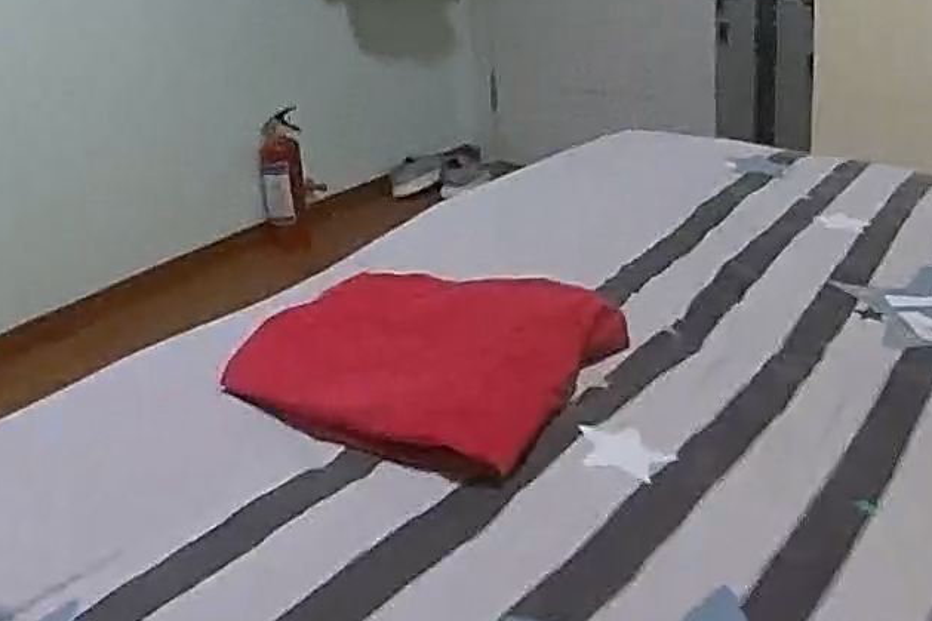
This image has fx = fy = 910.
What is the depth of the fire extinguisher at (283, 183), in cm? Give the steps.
True size ≈ 34.4 cm
Opposite edges: (275, 114), (291, 245)
Size in pixels = √((291 − 275)² + (245 − 114)²) = 132 px
Depth = focal length × true size / size in pixels = 910 × 34.4 / 132 = 237.2 cm
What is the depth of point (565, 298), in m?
0.707
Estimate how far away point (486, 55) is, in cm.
278.5
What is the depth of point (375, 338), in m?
0.699
